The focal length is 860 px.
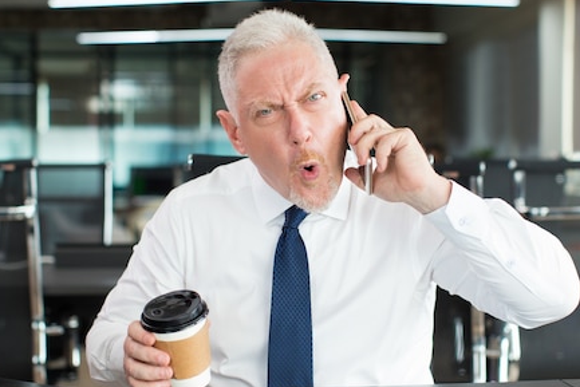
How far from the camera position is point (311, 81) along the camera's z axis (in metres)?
1.57

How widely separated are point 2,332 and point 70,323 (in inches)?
9.8

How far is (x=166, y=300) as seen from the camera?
1.18 meters

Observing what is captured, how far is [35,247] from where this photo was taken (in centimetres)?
296

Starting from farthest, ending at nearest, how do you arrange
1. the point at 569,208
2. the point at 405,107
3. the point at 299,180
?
the point at 405,107, the point at 569,208, the point at 299,180

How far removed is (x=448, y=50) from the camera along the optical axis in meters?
12.1

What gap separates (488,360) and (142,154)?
10367 millimetres

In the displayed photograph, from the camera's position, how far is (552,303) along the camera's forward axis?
4.89ft

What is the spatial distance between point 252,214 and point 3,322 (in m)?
1.67

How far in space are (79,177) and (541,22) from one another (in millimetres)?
5681

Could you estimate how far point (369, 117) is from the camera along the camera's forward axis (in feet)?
4.65

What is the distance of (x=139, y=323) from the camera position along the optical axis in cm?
119

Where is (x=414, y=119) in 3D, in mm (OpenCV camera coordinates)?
(1812, -1071, 12422)

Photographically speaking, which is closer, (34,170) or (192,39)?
(34,170)

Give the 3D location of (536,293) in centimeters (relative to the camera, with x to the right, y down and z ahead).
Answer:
(43, 17, 147)

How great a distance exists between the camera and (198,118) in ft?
42.2

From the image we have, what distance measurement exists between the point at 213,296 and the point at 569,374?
1701 millimetres

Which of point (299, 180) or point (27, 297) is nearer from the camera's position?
point (299, 180)

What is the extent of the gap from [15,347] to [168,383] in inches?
79.8

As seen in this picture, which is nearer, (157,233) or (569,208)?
(157,233)

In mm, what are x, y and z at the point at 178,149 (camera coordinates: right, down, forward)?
(-1666, -662, 12917)

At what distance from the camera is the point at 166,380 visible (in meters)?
1.17

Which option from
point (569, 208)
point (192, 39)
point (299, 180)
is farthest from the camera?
point (192, 39)
